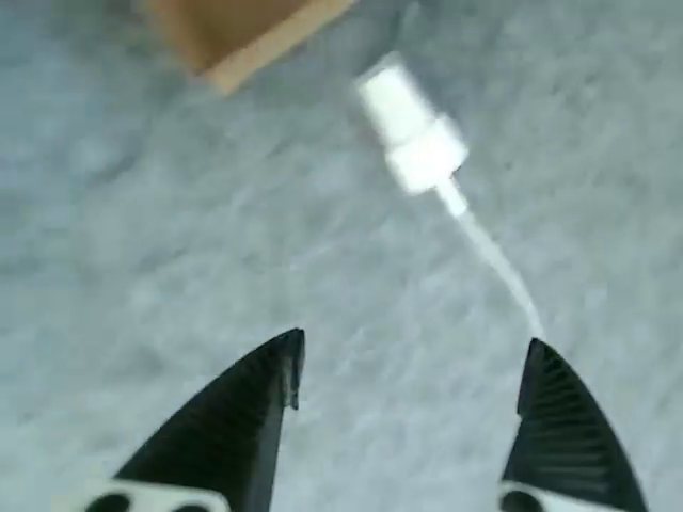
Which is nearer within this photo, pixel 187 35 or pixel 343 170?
pixel 187 35

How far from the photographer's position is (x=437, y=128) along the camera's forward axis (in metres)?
0.160

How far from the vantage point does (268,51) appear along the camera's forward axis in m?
0.123

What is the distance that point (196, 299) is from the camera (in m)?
0.185

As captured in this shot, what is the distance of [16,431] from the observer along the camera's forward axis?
194mm

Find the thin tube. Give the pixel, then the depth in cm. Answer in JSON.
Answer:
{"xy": [495, 268], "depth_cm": 19.8}

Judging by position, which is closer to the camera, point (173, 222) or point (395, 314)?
point (173, 222)

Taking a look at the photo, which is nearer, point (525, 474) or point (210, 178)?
point (525, 474)

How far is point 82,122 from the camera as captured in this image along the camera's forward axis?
6.29 inches

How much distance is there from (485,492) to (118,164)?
8.63 inches

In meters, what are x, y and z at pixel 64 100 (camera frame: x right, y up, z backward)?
(-0.094, 0.051, -0.157)

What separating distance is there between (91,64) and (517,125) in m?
0.147

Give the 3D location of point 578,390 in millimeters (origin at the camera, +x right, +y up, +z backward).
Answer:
(47, -28, -100)

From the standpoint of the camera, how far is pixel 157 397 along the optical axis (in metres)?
0.197

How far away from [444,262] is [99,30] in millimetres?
144

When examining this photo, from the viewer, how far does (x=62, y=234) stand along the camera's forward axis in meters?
0.171

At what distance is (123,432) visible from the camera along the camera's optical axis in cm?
20.0

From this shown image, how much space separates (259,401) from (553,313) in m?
0.152
